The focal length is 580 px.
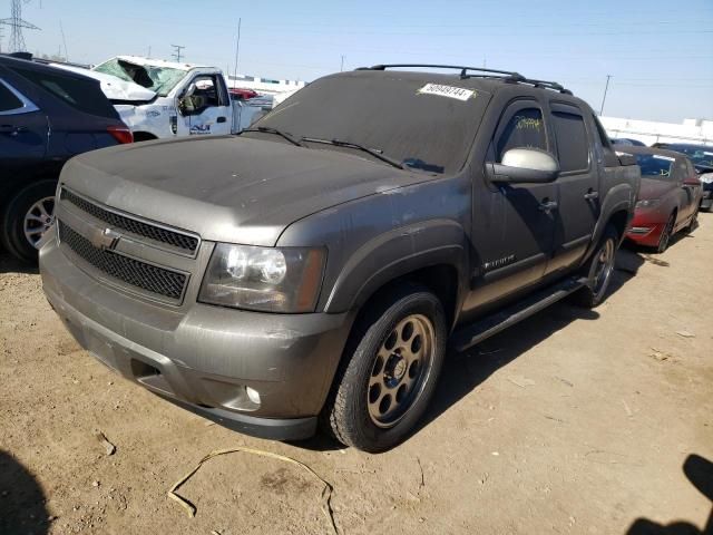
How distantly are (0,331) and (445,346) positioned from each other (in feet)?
9.12

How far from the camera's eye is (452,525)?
252cm

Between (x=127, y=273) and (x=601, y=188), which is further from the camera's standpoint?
(x=601, y=188)

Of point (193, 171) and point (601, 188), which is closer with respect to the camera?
point (193, 171)

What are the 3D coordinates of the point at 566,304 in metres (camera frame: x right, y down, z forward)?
(2.07, 0.37, 5.72)

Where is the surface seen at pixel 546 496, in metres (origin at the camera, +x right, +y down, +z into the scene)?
(0.91, 1.10, 2.79)

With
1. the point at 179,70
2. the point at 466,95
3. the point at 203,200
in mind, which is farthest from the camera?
the point at 179,70

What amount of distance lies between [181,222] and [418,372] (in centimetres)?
150

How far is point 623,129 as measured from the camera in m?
50.1

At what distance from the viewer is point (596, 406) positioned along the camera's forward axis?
12.3 ft

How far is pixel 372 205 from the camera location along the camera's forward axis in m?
2.53

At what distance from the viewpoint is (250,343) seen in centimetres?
219

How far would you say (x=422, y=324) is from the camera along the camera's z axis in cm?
302

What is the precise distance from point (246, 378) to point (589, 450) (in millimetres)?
2072

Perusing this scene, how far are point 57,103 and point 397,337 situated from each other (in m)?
3.82

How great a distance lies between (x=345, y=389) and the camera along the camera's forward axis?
2545 mm

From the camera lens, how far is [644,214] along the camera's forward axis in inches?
327

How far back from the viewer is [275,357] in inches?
86.6

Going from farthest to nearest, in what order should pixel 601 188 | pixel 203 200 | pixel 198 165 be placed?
1. pixel 601 188
2. pixel 198 165
3. pixel 203 200

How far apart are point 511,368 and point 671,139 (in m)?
46.0

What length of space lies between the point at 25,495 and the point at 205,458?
2.41 ft

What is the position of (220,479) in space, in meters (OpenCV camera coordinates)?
(-0.61, 0.95, 2.59)
